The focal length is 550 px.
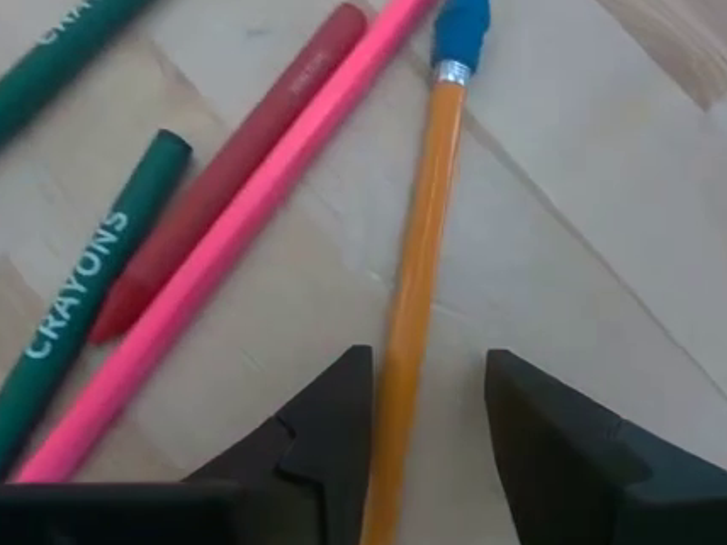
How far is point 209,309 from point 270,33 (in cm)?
6.3

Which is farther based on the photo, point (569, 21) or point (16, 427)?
point (569, 21)

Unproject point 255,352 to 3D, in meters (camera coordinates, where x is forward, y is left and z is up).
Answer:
(0.111, 0.022, -0.016)

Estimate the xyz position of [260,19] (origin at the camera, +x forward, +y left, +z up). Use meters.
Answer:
(0.124, 0.023, 0.057)

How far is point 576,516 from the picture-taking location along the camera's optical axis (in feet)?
0.219

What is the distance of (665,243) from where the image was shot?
11.8 cm

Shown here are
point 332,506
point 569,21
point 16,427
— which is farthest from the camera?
point 569,21

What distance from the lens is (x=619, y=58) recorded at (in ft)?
0.412

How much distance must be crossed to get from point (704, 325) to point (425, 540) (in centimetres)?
7.4

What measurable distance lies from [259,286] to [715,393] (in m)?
0.098

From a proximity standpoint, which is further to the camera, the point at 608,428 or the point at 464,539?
the point at 464,539

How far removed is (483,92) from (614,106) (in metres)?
0.030

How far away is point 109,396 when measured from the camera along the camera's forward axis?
10.3 centimetres

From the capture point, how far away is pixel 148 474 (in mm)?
106

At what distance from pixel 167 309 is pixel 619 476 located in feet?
0.269

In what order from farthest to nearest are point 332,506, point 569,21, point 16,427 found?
point 569,21 → point 16,427 → point 332,506

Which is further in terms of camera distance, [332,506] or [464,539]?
[464,539]

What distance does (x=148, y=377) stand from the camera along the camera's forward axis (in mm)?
109

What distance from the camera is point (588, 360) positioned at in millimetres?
113

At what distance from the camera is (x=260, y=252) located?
11.4 centimetres

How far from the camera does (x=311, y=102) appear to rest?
0.374 feet

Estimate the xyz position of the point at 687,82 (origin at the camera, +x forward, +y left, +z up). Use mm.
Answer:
(125, -75, 44)

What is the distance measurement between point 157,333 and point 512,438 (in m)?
0.067
